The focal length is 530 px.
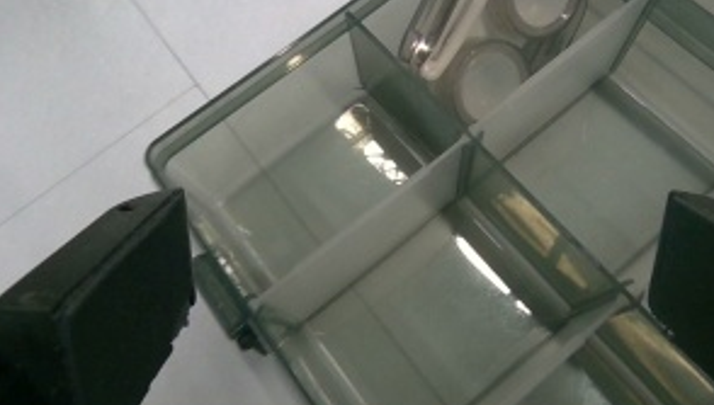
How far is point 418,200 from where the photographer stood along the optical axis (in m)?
0.133

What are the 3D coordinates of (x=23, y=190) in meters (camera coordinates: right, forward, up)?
(-0.113, 0.181, 0.004)

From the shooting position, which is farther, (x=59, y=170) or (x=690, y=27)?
(x=59, y=170)

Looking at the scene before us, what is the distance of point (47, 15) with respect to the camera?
204mm

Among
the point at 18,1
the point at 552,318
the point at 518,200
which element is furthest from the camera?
the point at 18,1

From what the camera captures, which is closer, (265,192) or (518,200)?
(518,200)

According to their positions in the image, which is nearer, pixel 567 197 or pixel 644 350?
pixel 644 350

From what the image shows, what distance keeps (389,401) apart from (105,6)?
0.176 metres

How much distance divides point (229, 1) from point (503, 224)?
0.422 ft

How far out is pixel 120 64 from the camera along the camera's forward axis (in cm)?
19.2

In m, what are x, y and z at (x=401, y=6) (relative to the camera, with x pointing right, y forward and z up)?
(0.013, 0.148, 0.056)

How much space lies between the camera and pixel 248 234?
0.542ft

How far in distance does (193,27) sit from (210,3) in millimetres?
12

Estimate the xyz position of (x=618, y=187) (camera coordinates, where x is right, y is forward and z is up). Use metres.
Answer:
(0.078, 0.155, 0.004)

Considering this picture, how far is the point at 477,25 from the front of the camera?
13.9 cm

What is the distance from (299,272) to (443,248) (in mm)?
54

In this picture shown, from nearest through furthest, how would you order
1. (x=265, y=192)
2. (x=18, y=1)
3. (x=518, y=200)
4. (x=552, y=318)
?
(x=518, y=200), (x=552, y=318), (x=265, y=192), (x=18, y=1)

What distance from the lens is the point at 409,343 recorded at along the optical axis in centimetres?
14.8

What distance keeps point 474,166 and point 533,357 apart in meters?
0.055

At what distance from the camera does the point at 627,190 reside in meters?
0.154

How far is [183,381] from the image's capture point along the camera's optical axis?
154mm

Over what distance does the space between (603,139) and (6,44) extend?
0.217 metres

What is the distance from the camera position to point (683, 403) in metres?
0.128
